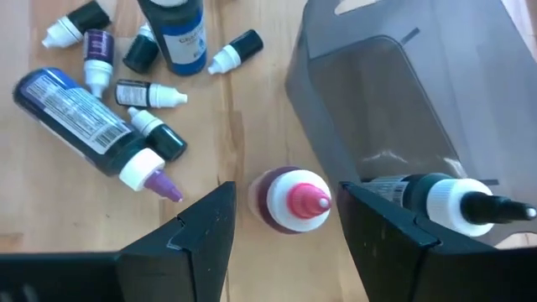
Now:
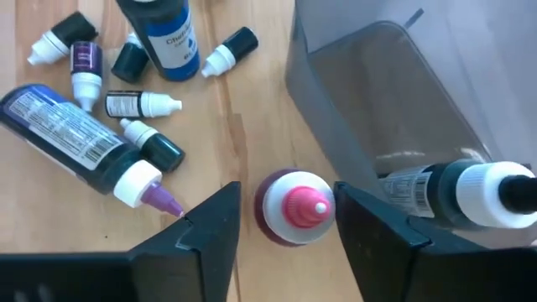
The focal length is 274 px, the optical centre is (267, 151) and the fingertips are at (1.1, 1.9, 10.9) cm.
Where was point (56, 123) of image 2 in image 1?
[70, 107]
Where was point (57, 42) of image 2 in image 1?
[72, 27]
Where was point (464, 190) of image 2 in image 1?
[433, 200]
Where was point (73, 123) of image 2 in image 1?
[85, 108]
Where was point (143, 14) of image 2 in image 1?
[161, 15]
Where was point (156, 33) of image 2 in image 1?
[171, 33]
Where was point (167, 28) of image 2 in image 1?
[181, 29]
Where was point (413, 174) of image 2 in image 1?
[392, 181]
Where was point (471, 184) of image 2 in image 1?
[439, 196]
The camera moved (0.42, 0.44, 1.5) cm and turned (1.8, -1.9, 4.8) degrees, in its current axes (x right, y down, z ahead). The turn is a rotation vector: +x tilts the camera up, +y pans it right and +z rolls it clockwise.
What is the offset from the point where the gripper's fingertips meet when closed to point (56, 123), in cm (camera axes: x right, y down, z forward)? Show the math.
Same point in image 1: (70, 107)
Lens distortion: small
With the camera's turn undone = (70, 107) rotated by (-1.8, 1.9, -4.8) degrees = (82, 132)
Disparity in x = 82 - 56 = 26 px
Pixels from centre = 82 - 267 = -185 px
Depth = (focal length × move right - pixels from centre × move ahead) / disparity = (274 × 0.42 - (-185) × 1.5) / 26 = (115.08 - (-277.5)) / 26 = 392.58 / 26 = 15.1 cm
Right of the camera ≈ -11.8 cm
Down from the camera ≈ -1.6 cm
Offset = (right, down, depth) - fingertips = (-11.8, -1.6, 15.1) - (1.1, 1.9, 10.9) = (-12.9, -3.5, 4.2) cm
Would the fingertips close on that exact spot? no
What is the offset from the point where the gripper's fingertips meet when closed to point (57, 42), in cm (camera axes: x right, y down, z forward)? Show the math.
Same point in image 1: (72, 27)
Lens distortion: small
With the camera's turn undone = (72, 27) rotated by (-1.8, 1.9, -4.8) degrees = (79, 56)
Disparity in x = 79 - 57 = 22 px
Pixels from centre = 79 - 267 = -188 px
Depth = (focal length × move right - pixels from centre × move ahead) / disparity = (274 × 0.42 - (-188) × 1.5) / 22 = (115.08 - (-282)) / 22 = 397.08 / 22 = 18.0 cm
Right of the camera ≈ -14.0 cm
Down from the camera ≈ -7.3 cm
Offset = (right, down, depth) - fingertips = (-14.0, -7.3, 18.0) - (1.1, 1.9, 10.9) = (-15.1, -9.2, 7.1) cm
Would the fingertips close on that exact spot? no
